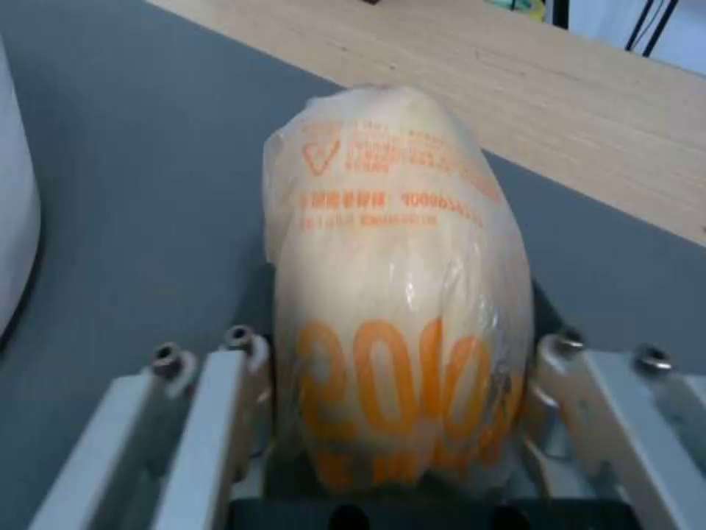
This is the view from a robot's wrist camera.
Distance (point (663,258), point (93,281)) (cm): 23.2
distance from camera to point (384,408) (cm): 8.0
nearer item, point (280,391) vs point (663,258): point (280,391)
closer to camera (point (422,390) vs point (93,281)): point (422,390)
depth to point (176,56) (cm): 21.0
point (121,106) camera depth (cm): 17.4
